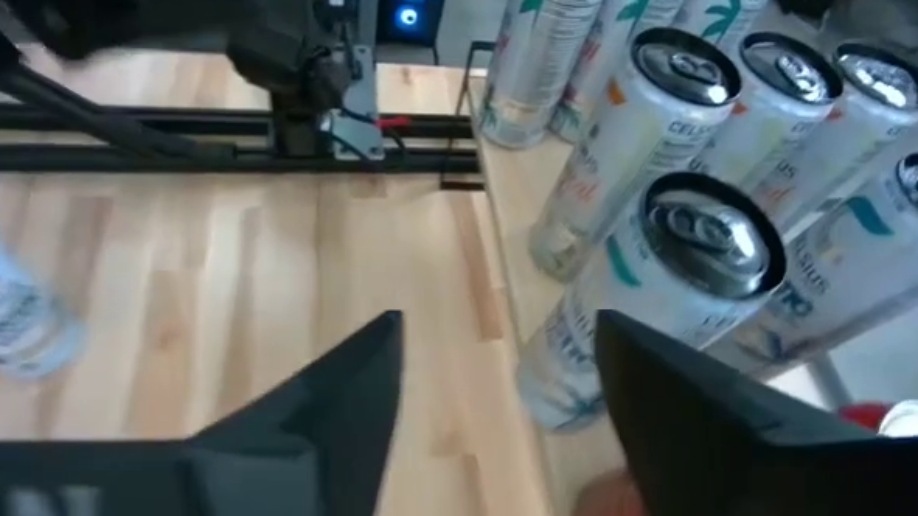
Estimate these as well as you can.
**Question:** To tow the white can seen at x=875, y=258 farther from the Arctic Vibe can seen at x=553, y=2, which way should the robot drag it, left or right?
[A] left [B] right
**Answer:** B

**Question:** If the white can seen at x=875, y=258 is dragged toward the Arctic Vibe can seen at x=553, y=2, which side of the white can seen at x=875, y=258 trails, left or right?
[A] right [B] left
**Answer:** A

